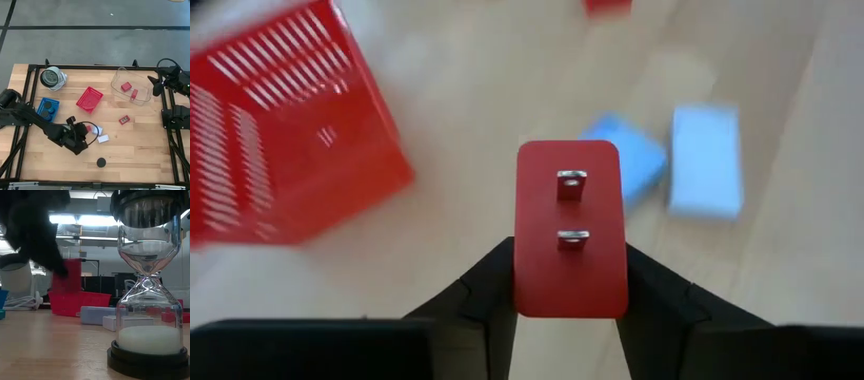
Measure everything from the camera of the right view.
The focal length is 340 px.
How far is the red block located at 571,228 from where the picture was taken?
8.3 centimetres
What's the overall length of the red block located at 571,228?
4.4 centimetres
Width of the red block located at 571,228 please.
2.7 centimetres
